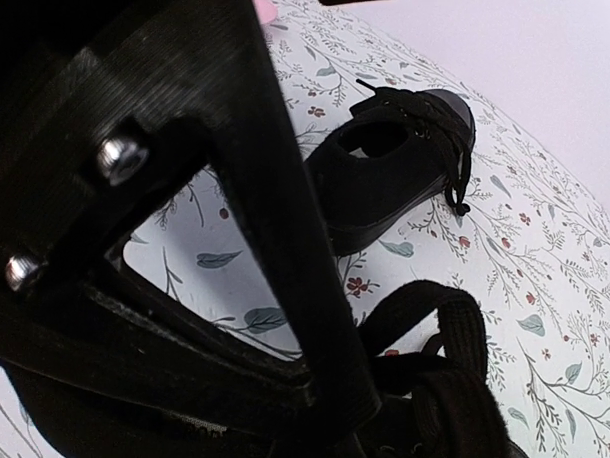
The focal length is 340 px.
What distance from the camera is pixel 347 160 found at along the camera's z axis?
0.161 metres

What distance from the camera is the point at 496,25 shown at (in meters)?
0.394

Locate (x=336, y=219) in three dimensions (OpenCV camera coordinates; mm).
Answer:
(17, -5, 184)

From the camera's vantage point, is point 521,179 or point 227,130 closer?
point 227,130

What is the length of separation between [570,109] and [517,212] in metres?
0.253

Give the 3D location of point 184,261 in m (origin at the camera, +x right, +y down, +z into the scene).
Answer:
(-0.068, 0.018, 0.183)

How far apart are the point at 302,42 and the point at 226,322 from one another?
37.1 centimetres

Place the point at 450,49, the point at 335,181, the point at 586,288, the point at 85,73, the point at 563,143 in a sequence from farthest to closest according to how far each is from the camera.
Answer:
the point at 450,49
the point at 563,143
the point at 586,288
the point at 335,181
the point at 85,73

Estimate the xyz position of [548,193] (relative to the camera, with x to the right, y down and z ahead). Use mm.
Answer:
(303, -44, 349)

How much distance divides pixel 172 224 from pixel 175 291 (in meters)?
0.044

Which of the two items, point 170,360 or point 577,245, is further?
point 577,245

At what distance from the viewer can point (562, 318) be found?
233 millimetres

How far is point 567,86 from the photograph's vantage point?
1.197 feet

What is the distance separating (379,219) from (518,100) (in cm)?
41.9

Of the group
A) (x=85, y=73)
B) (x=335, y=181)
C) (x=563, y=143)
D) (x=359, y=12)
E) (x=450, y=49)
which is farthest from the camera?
(x=359, y=12)

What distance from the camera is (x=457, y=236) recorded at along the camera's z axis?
0.253 metres

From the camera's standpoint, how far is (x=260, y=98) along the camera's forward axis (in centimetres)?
3.6

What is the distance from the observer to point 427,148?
22.8cm

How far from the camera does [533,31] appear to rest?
360 millimetres

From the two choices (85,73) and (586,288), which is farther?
(586,288)

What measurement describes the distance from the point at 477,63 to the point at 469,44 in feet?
0.109

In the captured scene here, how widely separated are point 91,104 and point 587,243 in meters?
0.467

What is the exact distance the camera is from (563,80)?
365 mm
